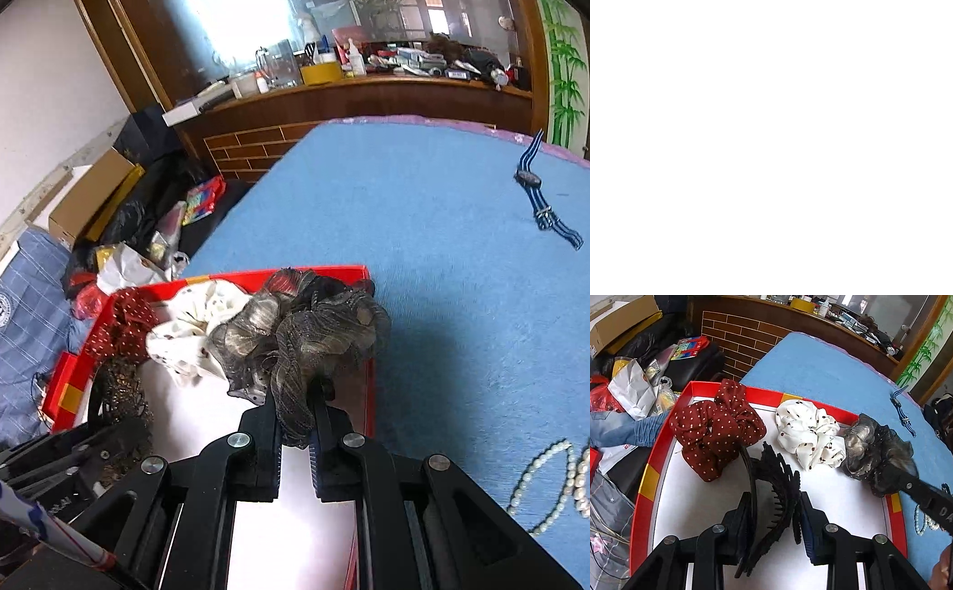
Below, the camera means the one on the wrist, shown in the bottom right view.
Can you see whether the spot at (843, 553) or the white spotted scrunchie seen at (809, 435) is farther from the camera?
white spotted scrunchie seen at (809, 435)
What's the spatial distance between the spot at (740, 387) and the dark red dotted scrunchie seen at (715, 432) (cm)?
6.0
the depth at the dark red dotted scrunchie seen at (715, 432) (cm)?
13.3
